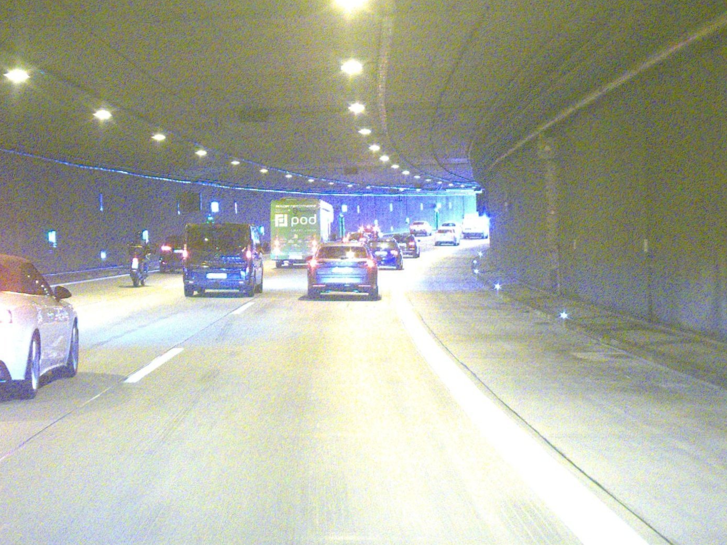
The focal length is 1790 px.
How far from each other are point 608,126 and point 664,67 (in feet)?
29.3

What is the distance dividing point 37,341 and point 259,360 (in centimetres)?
725

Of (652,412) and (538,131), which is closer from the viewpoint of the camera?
(652,412)

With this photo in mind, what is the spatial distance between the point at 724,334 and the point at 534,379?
187 inches

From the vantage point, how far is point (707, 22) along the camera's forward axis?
2504cm

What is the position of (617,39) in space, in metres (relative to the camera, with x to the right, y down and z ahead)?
(4.00, -3.65, 28.42)

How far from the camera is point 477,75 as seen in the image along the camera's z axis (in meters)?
40.3

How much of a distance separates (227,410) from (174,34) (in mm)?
15169

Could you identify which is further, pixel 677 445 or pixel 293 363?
pixel 293 363

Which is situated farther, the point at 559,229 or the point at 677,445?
the point at 559,229

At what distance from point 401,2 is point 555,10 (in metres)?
3.15

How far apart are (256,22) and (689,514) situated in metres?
19.9

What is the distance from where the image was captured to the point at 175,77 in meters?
38.5

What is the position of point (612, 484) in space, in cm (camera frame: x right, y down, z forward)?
(161, 137, 1170)

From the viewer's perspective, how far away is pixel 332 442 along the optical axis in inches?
548

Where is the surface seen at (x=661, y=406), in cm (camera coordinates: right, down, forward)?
(289, 129, 1747)

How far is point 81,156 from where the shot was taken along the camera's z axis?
65.7m

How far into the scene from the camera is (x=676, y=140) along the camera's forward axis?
90.3ft

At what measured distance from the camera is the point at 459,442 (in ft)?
46.0

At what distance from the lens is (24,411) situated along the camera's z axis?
1597 cm

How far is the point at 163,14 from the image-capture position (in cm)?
2777

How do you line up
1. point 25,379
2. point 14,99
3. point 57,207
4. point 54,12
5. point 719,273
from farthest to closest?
point 57,207, point 14,99, point 54,12, point 719,273, point 25,379

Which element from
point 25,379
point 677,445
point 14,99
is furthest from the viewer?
point 14,99
